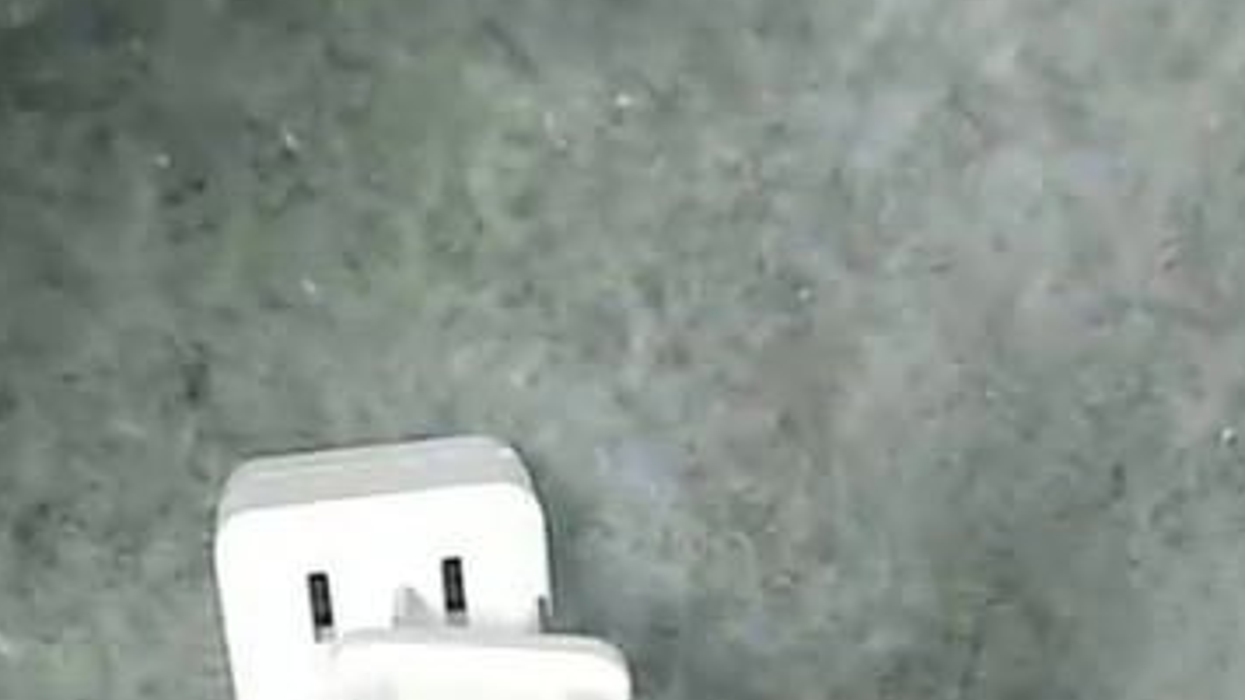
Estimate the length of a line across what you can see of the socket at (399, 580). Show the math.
Real size ≈ 3.0 cm
Endpoints: (223, 610), (547, 556)
Apparent size = √((547 - 223)² + (610 - 556)²) = 328 px
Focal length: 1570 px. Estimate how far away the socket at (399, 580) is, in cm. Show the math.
Distance = focal length · real size / apparent size = 1570 · 3.0 / 328 = 14.4 cm
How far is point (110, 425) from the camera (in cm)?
15.3
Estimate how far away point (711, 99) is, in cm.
15.2
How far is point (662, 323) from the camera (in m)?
0.158
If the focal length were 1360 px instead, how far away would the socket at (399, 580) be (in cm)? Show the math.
Distance = focal length · real size / apparent size = 1360 · 3.0 / 328 = 12.4 cm
